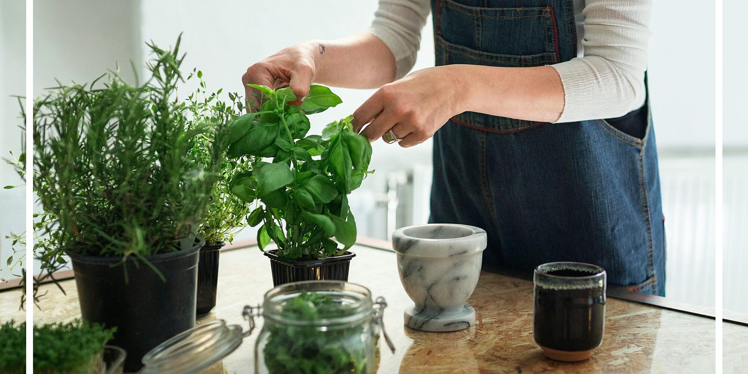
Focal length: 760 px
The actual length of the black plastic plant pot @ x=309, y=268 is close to 3.4 in.
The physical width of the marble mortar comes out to 3.4 in.
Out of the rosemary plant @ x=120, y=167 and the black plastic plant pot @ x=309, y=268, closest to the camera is the rosemary plant.
